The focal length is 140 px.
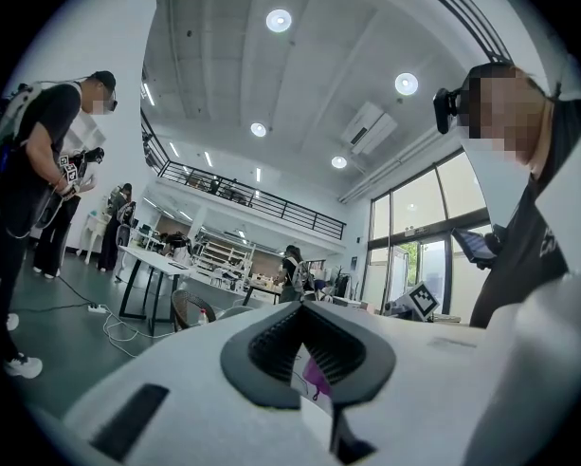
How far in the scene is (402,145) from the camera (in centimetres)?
249.2

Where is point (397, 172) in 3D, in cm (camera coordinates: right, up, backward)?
(277.7, 162.4, -302.4)

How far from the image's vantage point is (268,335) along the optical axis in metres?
0.068

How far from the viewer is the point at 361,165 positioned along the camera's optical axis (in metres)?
3.545

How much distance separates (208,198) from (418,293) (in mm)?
4503

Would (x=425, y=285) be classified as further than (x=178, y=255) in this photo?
No

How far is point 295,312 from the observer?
92 millimetres

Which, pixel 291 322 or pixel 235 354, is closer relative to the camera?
pixel 235 354

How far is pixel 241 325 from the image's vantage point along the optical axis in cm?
6.9

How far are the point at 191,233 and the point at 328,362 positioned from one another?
438.3cm

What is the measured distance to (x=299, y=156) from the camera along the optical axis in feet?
12.471

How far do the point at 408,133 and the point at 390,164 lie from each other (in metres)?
0.868

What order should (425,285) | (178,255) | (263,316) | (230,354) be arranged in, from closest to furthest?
(230,354), (263,316), (425,285), (178,255)

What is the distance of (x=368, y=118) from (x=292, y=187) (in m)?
2.801

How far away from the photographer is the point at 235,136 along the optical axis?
3.516m

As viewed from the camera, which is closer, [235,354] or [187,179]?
[235,354]

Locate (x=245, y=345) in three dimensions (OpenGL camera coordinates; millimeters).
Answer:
(-21, -51, -53)

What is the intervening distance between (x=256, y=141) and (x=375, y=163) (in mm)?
3362

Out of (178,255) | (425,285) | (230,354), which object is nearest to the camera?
(230,354)

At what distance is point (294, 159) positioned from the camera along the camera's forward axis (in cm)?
389.8

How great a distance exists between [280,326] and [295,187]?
4.599 metres

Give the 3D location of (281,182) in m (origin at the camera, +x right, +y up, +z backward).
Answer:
(-0.303, 1.578, -4.344)

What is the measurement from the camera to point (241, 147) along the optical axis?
372.0cm
